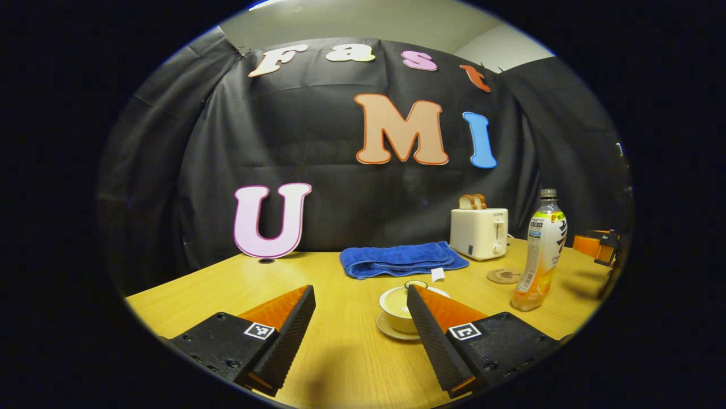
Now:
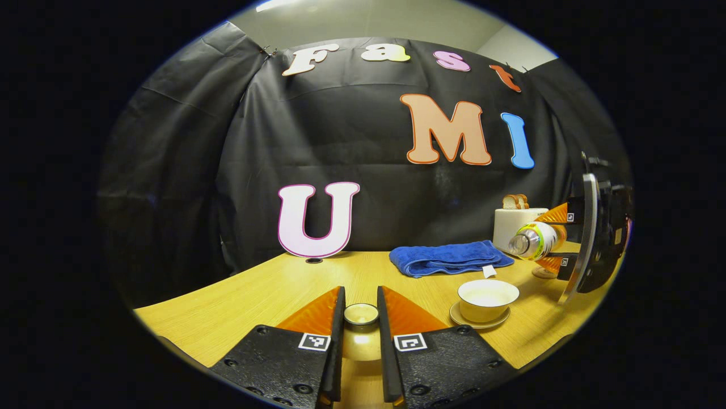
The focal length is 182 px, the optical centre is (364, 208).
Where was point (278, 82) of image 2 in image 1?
[244, 83]
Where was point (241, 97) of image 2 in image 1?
[207, 99]
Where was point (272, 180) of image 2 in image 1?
[229, 181]
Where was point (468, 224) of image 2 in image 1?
[423, 225]
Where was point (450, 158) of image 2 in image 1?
[403, 158]
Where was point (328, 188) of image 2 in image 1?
[280, 189]
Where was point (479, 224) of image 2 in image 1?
[436, 225]
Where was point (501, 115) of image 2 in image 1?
[463, 114]
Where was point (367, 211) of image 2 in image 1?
[319, 212]
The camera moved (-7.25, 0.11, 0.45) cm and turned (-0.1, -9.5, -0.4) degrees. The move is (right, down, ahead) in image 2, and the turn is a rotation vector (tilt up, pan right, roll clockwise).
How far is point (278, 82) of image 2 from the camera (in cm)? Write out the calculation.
Match in image 1: (244, 83)
Lens distortion: too large to triangulate
Estimated depth ~ 65.9 cm
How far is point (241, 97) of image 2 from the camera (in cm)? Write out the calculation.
Match in image 1: (207, 99)
Lens distortion: too large to triangulate
Estimated depth ~ 60.8 cm
